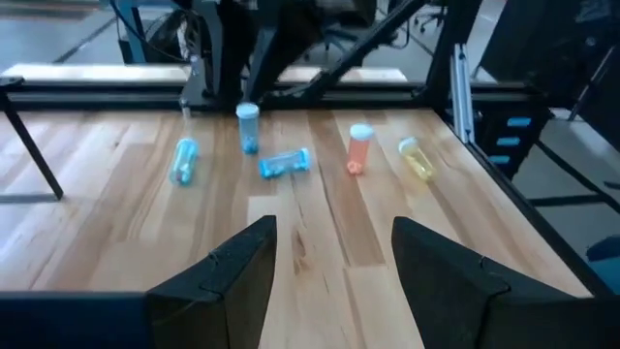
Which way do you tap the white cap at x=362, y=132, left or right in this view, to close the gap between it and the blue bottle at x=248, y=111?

Left.

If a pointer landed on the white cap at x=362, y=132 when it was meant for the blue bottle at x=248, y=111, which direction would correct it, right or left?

Left.

